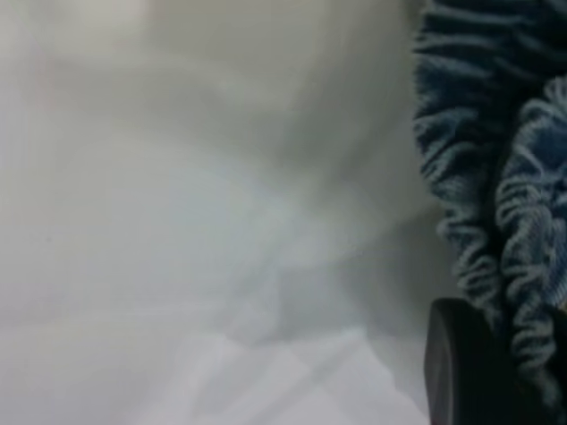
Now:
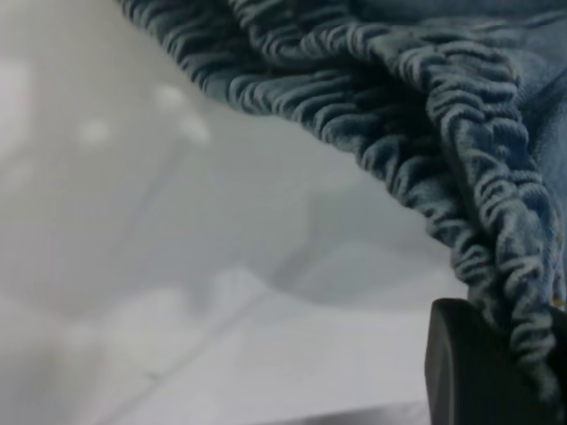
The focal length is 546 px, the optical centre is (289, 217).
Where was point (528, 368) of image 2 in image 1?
on the gripper
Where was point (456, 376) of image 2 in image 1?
on the gripper
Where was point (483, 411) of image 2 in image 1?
on the gripper
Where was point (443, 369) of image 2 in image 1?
on the gripper
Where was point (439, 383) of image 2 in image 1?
on the gripper
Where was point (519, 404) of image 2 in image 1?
on the gripper
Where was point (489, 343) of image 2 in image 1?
on the gripper
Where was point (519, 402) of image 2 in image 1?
on the gripper
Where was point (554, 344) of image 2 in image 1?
on the gripper
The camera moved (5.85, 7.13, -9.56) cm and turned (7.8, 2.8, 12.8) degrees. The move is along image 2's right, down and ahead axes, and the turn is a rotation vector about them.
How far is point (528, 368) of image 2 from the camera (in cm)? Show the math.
In image 1: it moves with the camera, so can't triangulate
Estimated depth ≈ 10.6 cm
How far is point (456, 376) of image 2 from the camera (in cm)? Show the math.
In image 1: it moves with the camera, so can't triangulate
Estimated depth ≈ 9.5 cm
